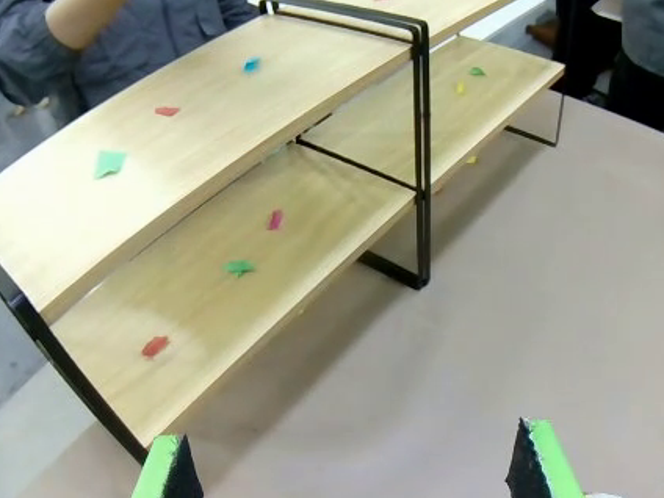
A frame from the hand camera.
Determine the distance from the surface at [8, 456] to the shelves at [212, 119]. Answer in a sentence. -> The estimated distance from the shelves at [212, 119] to the surface at [8, 456] is 157.4 centimetres.
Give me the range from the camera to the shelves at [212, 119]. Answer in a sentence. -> The shelves at [212, 119] sits 44.3 centimetres from the camera.
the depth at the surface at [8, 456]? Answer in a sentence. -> In this image, the depth of the surface at [8, 456] is roughly 149.2 centimetres.
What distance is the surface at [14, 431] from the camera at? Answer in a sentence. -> The surface at [14, 431] has a depth from the camera of 155.4 centimetres.
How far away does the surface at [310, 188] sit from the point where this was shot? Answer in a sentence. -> The estimated depth of the surface at [310, 188] from the camera is 65.7 centimetres.
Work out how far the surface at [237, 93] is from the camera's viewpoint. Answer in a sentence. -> From the lens, the surface at [237, 93] is about 47.0 centimetres away.
